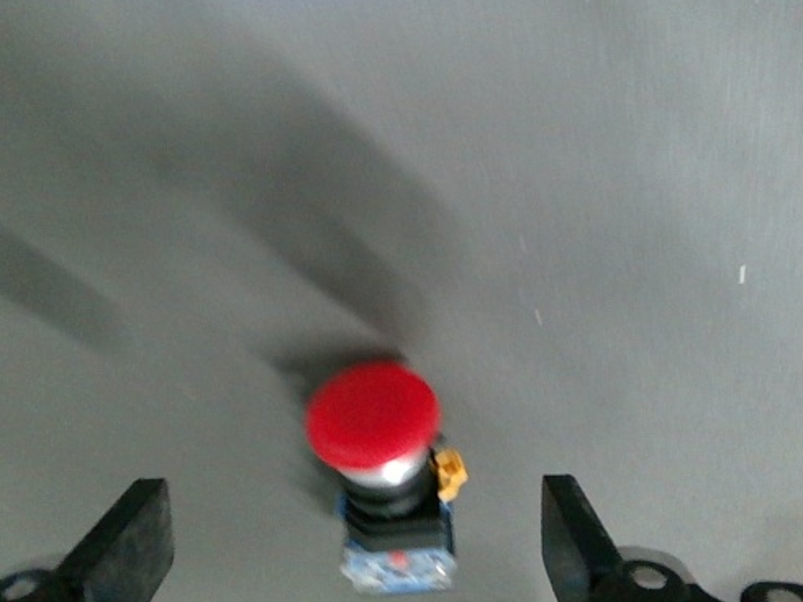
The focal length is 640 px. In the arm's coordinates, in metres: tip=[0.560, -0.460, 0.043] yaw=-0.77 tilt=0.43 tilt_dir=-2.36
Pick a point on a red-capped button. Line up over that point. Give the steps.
Red-capped button: pixel (372, 414)
Where the gripper would land: (361, 476)
Offset right in the picture ≈ 0.003 m
Offset up in the picture ≈ 0.013 m
Picture right, in the arm's axes = (cos(yaw), sin(yaw)) = (cos(-0.77), sin(-0.77)) = (0.718, -0.696)
Picture up, in the arm's axes = (-sin(yaw), cos(yaw)) = (0.696, 0.718)
Move = offset right × picture right + offset up × picture up = 0.003 × (0.718, -0.696) + 0.013 × (0.696, 0.718) = (0.011, 0.007) m
Goal = tip + move = (0.560, -0.460) + (0.011, 0.007) = (0.571, -0.453) m
Length of the move = √(0.011² + 0.007²) = 0.013 m
Lined up already (within 0.02 m)? 0.013 < 0.02, so yes
